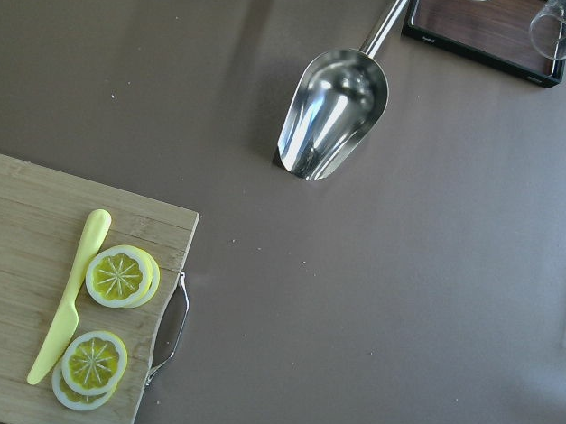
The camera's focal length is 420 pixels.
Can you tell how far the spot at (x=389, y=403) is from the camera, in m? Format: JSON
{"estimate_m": 0.447}
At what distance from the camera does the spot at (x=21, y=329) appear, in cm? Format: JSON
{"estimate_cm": 39.5}
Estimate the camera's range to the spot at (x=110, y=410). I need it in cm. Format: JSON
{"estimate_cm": 39.7}
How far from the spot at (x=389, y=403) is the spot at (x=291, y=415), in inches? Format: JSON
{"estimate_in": 4.2}
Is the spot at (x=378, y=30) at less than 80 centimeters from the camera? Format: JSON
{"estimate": true}
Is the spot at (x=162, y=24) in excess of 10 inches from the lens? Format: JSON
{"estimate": true}
